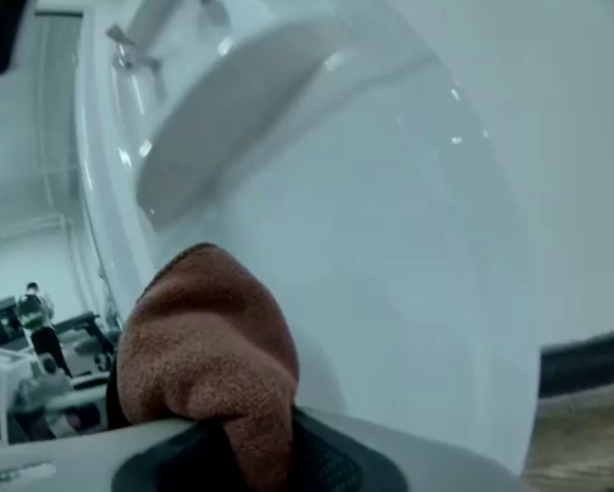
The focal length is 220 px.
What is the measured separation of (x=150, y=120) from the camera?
0.739 feet

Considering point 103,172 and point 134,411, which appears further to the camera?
point 103,172

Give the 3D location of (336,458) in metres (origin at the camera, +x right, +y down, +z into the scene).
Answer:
(0.014, 0.069, 0.053)

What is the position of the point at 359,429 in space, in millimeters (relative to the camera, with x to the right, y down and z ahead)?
(24, 70, 67)

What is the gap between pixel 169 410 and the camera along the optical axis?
59mm

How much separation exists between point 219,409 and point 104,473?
0.149 ft

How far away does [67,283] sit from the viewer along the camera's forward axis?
235.9 centimetres

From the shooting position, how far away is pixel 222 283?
0.298 feet

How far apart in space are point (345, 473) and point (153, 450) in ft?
0.21

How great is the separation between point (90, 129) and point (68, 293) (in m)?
3.94

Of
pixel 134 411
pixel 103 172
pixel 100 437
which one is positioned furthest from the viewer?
pixel 103 172

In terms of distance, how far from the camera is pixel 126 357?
2.40 inches

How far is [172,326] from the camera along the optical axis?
0.239 ft

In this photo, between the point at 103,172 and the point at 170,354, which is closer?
the point at 170,354

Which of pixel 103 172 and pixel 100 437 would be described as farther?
pixel 103 172

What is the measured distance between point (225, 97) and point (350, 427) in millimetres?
246

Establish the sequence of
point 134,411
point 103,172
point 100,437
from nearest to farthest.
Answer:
1. point 100,437
2. point 134,411
3. point 103,172

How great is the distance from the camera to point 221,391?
0.06 metres

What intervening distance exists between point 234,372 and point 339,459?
0.163 feet

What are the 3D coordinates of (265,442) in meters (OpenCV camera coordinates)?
(-0.013, 0.074, 0.061)

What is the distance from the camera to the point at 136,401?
2.18 inches

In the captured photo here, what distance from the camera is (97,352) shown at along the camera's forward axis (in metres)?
1.27

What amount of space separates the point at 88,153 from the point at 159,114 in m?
0.61
